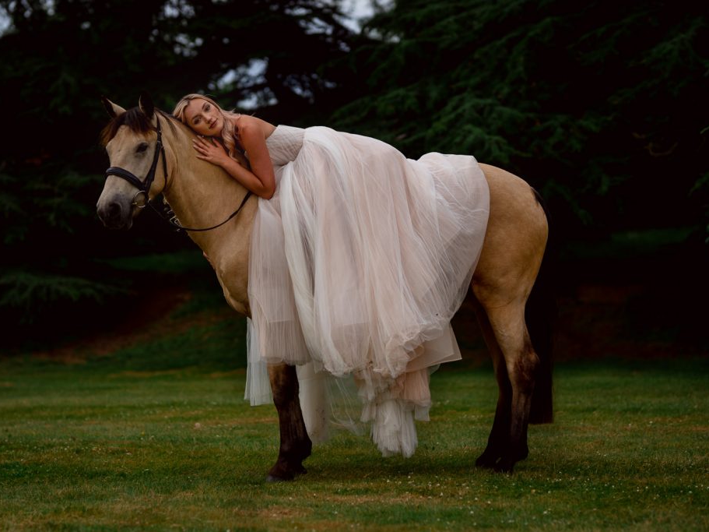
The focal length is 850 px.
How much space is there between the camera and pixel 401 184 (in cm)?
678

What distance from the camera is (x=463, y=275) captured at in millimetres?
6717

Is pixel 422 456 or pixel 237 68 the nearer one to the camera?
pixel 422 456

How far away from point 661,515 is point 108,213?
4.24 meters

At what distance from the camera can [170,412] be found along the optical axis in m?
12.4

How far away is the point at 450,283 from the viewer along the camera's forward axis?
6.67 meters

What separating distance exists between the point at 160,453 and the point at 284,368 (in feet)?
7.65

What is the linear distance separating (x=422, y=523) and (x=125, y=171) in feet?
10.8

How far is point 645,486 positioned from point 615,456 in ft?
4.52

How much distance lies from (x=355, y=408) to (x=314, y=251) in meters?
1.36

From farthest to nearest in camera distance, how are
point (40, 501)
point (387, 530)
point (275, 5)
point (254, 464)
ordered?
1. point (275, 5)
2. point (254, 464)
3. point (40, 501)
4. point (387, 530)

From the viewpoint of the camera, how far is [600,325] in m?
20.5

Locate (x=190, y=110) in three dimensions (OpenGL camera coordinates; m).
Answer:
(-1.34, 1.26, -6.98)

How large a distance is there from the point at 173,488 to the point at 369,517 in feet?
5.94

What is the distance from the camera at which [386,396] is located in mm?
6540

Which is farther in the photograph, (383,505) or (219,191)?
(219,191)

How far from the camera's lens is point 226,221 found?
6.76m

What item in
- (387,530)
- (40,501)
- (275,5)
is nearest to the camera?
(387,530)

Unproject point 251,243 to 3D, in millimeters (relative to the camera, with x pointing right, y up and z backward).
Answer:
(-792, 174, -6596)

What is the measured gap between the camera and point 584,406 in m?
11.5

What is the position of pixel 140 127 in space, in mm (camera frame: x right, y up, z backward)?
(-1611, 1043, -6450)

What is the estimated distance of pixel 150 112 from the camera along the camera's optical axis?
6511 mm
